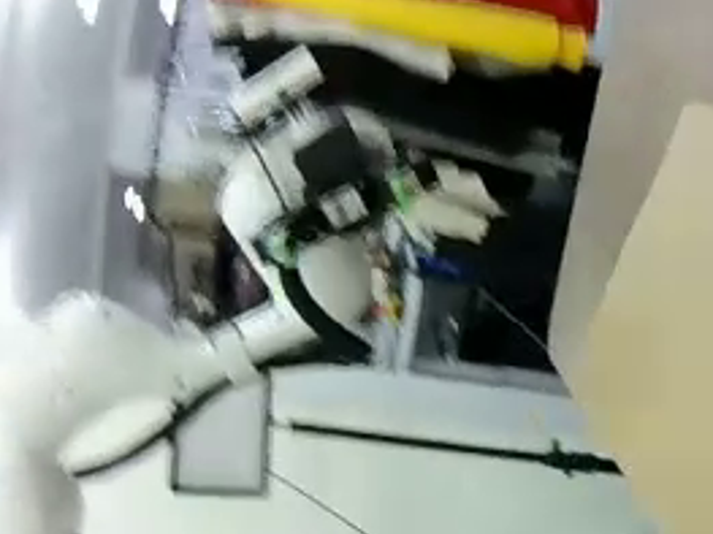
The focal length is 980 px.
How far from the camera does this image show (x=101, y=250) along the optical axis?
671.3 centimetres

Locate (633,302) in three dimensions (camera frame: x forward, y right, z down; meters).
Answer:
(0.563, 0.162, 0.020)

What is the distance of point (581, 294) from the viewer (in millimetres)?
942

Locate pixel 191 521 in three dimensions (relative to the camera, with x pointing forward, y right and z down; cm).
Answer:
(124.8, -22.3, 32.6)

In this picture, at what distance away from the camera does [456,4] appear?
5.982 ft

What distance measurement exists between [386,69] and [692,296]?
58.63 inches

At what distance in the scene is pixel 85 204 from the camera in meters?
6.015

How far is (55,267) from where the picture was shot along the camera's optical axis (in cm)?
547.8

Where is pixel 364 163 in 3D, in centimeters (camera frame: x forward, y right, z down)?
(78.4, 0.5, -8.2)

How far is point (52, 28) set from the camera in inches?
180.65

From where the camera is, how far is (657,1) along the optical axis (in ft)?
2.745

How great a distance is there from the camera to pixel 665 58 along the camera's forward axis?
79.3cm

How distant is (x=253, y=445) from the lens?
1186 millimetres
